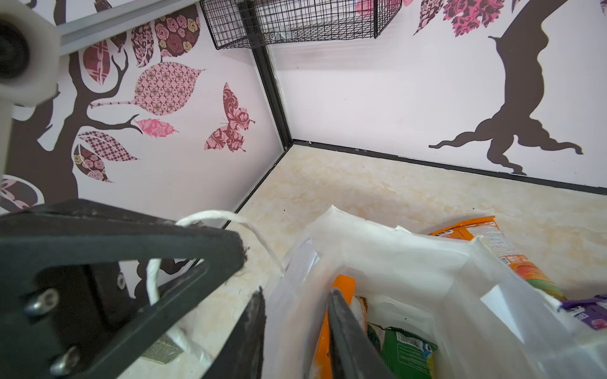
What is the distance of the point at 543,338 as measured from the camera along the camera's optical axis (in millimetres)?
128

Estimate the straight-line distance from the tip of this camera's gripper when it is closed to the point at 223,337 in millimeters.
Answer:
394

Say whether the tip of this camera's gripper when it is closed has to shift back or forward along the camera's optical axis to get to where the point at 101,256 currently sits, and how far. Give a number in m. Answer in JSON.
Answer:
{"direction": "back", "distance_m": 0.021}

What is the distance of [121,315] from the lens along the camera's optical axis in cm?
9.8

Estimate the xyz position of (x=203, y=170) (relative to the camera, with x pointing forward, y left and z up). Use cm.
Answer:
(56.3, 24.1, 2.3)

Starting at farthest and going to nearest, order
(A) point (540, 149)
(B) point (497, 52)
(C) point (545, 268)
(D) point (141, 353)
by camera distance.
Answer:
(A) point (540, 149) > (B) point (497, 52) > (C) point (545, 268) > (D) point (141, 353)

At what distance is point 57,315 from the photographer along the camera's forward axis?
0.073m

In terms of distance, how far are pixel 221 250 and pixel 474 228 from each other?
465 mm

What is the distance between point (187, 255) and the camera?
0.086 metres

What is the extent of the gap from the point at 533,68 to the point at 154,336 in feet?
2.036

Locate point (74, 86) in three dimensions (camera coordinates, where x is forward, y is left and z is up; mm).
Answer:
(342, 354, 141)

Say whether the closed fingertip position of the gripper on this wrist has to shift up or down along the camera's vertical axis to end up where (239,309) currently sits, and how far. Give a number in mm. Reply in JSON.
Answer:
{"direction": "down", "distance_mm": 189}

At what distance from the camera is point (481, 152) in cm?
50.4

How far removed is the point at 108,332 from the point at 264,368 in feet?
0.436

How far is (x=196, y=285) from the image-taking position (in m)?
0.089

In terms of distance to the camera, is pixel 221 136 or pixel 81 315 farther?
pixel 221 136

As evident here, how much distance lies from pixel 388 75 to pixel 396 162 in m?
0.208

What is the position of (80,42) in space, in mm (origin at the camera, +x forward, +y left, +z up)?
(317, 319, 191)

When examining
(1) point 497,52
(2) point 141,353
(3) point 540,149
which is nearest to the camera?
(2) point 141,353

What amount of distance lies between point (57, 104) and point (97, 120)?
0.050 m

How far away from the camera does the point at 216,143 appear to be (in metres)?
0.578

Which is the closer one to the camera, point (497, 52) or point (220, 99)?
point (497, 52)

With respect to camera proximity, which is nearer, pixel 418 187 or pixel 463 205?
pixel 463 205

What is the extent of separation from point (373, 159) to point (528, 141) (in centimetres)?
31.2

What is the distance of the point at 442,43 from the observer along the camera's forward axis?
1.391ft

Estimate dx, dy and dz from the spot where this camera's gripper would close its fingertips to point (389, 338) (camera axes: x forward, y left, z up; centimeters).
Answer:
(21.0, -13.8, -16.3)

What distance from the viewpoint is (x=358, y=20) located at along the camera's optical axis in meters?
0.460
